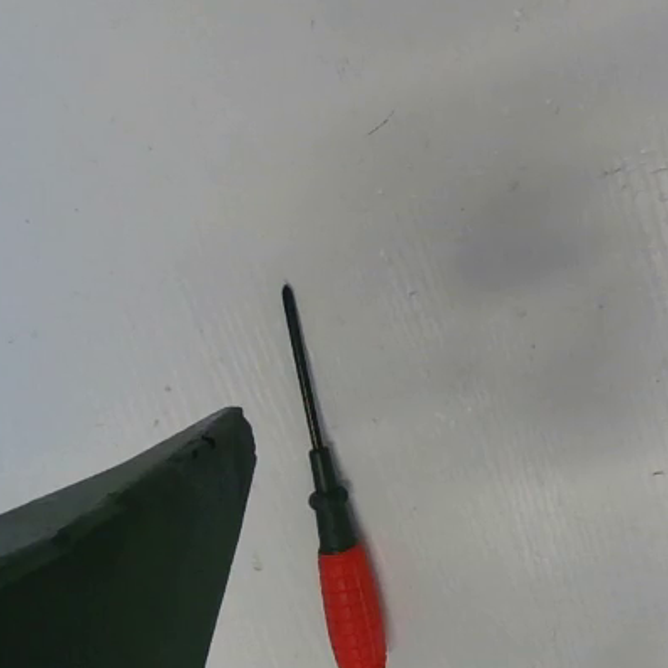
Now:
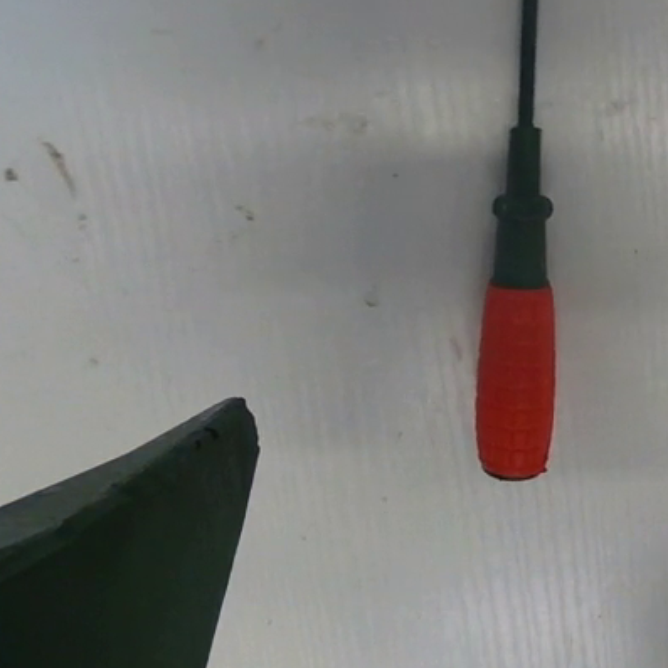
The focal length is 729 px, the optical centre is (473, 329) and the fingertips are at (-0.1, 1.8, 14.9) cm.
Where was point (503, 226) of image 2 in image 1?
[317, 514]
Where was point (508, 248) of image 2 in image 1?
[322, 528]
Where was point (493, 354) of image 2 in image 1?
[324, 601]
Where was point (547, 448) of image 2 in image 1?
[384, 653]
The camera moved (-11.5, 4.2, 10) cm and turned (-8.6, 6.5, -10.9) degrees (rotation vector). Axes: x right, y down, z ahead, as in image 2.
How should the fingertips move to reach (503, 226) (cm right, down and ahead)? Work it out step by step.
In image 1: (317, 514)
Lens distortion: small
Without the rotation = (317, 514) rotated by (8.6, -6.5, 10.9) degrees = (211, 365)
Parallax in x = 211 − 503 = -292 px
Pixels from centre = 211 − 473 = -262 px
Depth = (focal length × move right − pixels from centre × move ahead) / parallax = (729 × (-11.5) − (-262) × 10) / (-292) = (-8383.5 − (-2620)) / (-292) = -5763.5 / (-292) = 19.7 cm
Right of the camera = (x − centre x) × depth / focal length = (503 − 473) × 19.7 / 729 = 0.8 cm
Down from the camera = (y − centre y) × depth / focal length = (226 − 329) × 19.7 / 729 = -2.8 cm
Offset = (right, down, depth) − fingertips = (0.8, -2.8, 19.7) − (-0.1, 1.8, 14.9) = (0.9, -4.6, 4.8) cm
Between the fingers? no
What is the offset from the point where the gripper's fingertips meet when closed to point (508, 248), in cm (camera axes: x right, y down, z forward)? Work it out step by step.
In image 1: (322, 528)
Lens distortion: small
Without the rotation = (322, 528) rotated by (8.6, -6.5, 10.9) degrees = (214, 379)
Parallax in x = 214 − 508 = -294 px
Pixels from centre = 214 − 473 = -259 px
Depth = (focal length × move right − pixels from centre × move ahead) / parallax = (729 × (-11.5) − (-259) × 10) / (-294) = (-8383.5 − (-2590)) / (-294) = -5793.5 / (-294) = 19.7 cm
Right of the camera = (x − centre x) × depth / focal length = (508 − 473) × 19.7 / 729 = 0.9 cm
Down from the camera = (y − centre y) × depth / focal length = (248 − 329) × 19.7 / 729 = -2.2 cm
Offset = (right, down, depth) − fingertips = (0.9, -2.2, 19.7) − (-0.1, 1.8, 14.9) = (1.0, -4.0, 4.8) cm
Between the fingers? no
